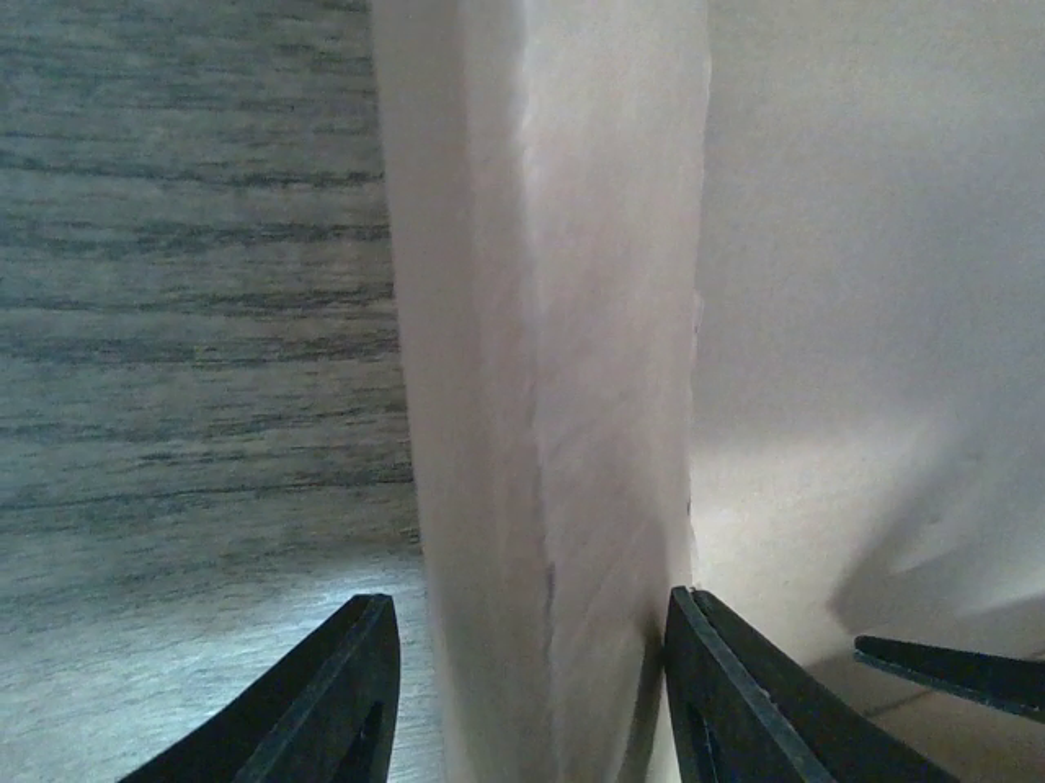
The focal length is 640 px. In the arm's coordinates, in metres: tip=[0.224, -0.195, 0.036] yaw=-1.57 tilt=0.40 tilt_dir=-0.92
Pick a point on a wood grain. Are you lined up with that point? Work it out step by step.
Wood grain: at (204, 452)
Spot straight below the gripper: (533, 630)
Gap right in the image ≈ -0.047 m
Gap up in the image ≈ 0.024 m
Image right, in the arm's axes = (cos(yaw), sin(yaw)) = (cos(-1.57), sin(-1.57)) = (0.001, -1.000)
Image up, in the arm's axes = (-sin(yaw), cos(yaw)) = (1.000, 0.001)
Move = gap right * image right + gap up * image up = -0.047 * (0.001, -1.000) + 0.024 * (1.000, 0.001) = (0.024, 0.047) m
Goal = tip + move = (0.224, -0.195) + (0.024, 0.047) = (0.248, -0.148) m
Length of the move = sqrt(0.024^2 + 0.047^2) = 0.053 m
Lined up (within 0.02 m)? 0.053 >= 0.02, so no
